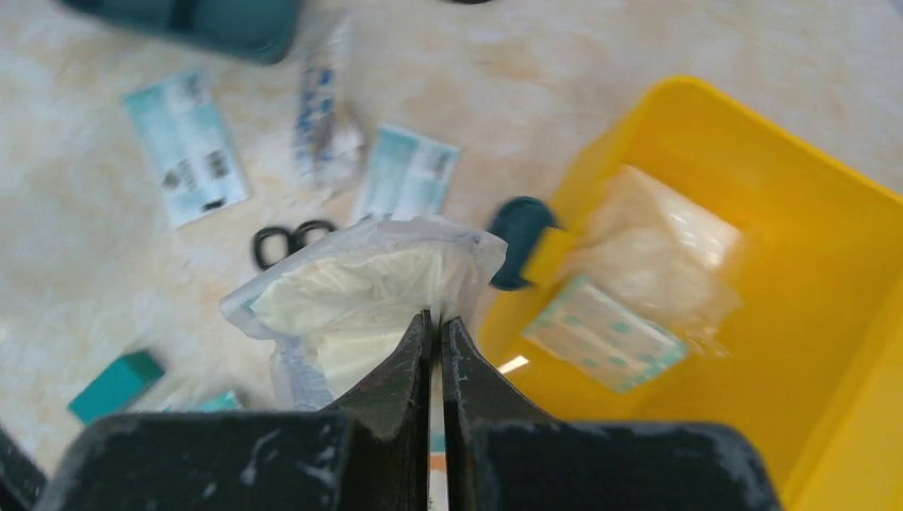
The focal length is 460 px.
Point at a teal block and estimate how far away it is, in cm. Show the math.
Pixel: (133, 373)
Opposite edges: (101, 372), (129, 404)
Size in the image = sqrt((129 - 101)^2 + (404 - 372)^2) = 43 px
Physical size: about 2.9 cm
Depth = focal length * physical size / size in the image = 460 * 2.9 / 43 = 31.0 cm
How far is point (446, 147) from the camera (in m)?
0.335
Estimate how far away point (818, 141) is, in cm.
34.3
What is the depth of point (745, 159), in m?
0.249
